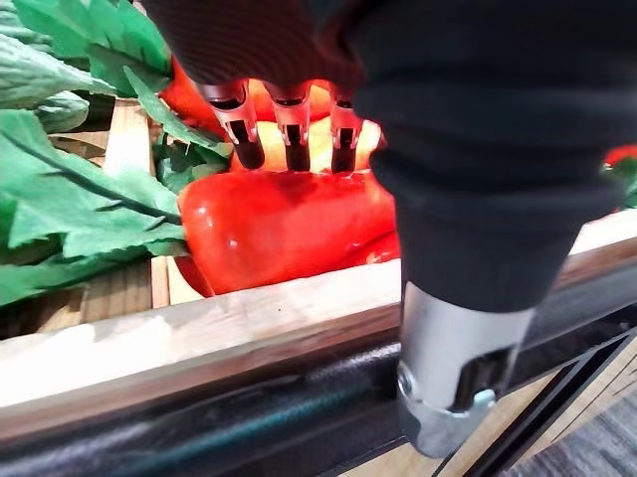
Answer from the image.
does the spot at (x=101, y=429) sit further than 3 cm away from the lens Yep.
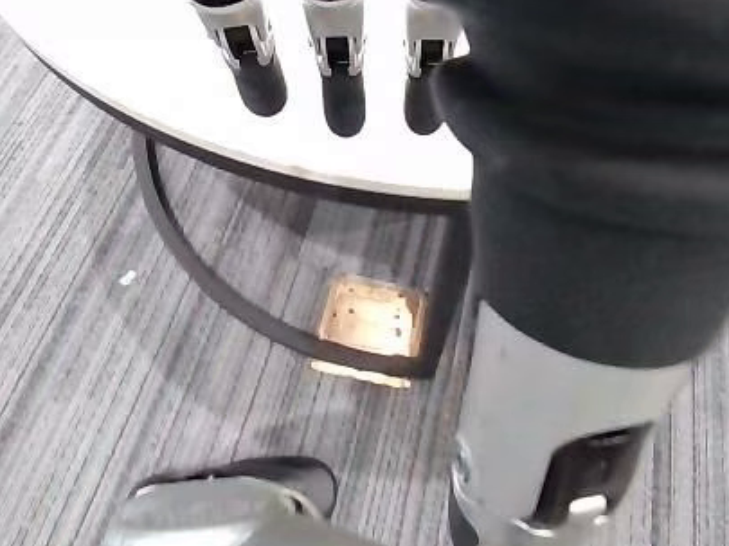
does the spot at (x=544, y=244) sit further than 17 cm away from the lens Nope.
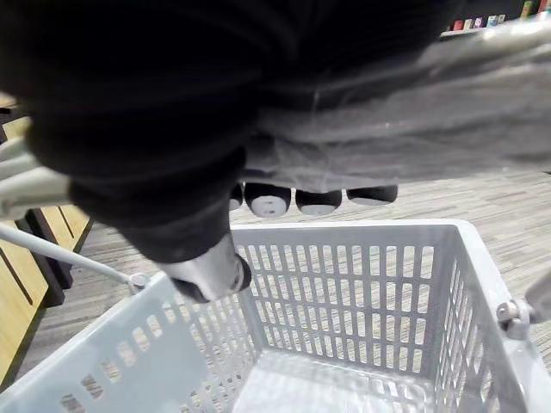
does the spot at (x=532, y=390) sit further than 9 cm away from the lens Yep.
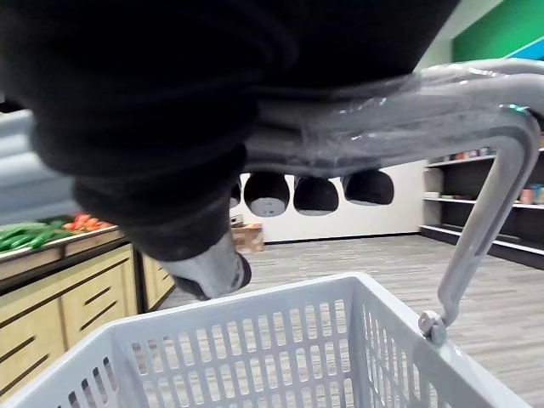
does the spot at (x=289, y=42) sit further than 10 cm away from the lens Nope.
